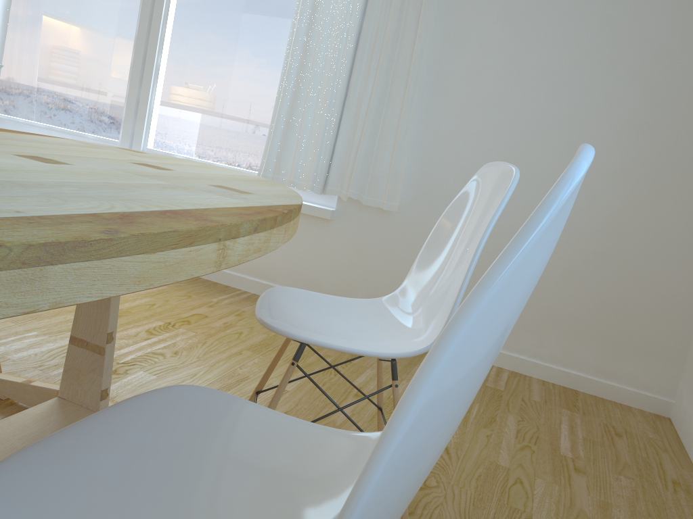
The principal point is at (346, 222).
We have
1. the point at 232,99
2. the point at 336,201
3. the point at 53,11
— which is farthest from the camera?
the point at 53,11

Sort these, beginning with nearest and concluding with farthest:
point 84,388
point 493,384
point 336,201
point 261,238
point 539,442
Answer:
point 261,238 → point 84,388 → point 539,442 → point 493,384 → point 336,201

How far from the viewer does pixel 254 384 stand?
2.08 metres

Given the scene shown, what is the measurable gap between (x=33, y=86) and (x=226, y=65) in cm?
140

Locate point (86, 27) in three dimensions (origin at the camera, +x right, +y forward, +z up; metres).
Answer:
(-1.59, 3.66, 1.19)

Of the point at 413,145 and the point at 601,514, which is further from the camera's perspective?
the point at 413,145

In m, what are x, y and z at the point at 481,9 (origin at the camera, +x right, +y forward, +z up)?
(0.63, 2.79, 0.99)

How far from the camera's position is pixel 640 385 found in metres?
2.64

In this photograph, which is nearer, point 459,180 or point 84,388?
point 84,388

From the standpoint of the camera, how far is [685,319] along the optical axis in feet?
8.42

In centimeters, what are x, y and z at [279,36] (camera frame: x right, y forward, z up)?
(-36, 323, 100)

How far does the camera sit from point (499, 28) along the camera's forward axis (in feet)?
9.07

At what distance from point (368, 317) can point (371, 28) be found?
71.7 inches

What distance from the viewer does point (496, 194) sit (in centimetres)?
133

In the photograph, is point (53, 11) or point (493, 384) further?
point (53, 11)

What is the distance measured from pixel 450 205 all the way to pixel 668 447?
4.91 feet

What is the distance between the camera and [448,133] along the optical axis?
2.86 meters

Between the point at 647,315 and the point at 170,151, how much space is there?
263cm

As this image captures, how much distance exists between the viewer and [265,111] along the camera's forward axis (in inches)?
129

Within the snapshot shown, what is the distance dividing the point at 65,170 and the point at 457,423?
0.82m

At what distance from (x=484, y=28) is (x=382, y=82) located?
20.8 inches

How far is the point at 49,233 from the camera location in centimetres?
56

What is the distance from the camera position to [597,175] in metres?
2.65
